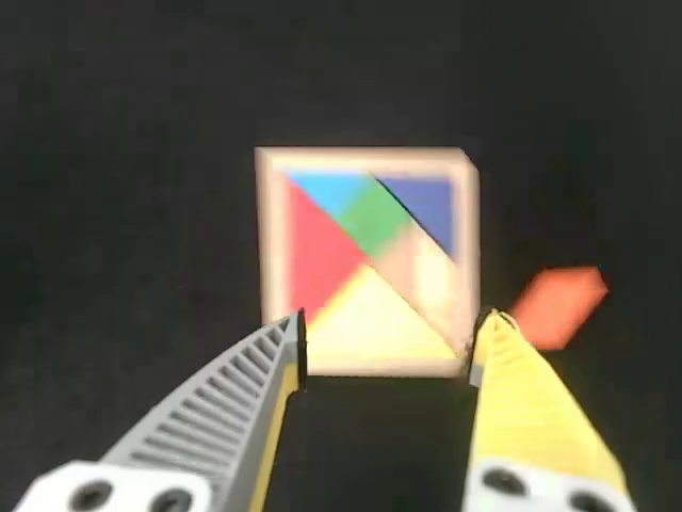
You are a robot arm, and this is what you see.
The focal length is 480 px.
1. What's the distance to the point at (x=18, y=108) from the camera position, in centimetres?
26.7 cm
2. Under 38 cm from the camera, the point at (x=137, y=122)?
Yes
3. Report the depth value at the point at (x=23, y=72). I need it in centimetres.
26.8 cm
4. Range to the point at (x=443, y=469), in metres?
0.286 m
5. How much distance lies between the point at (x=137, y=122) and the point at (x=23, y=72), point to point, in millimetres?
67 mm
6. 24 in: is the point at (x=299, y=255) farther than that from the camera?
No
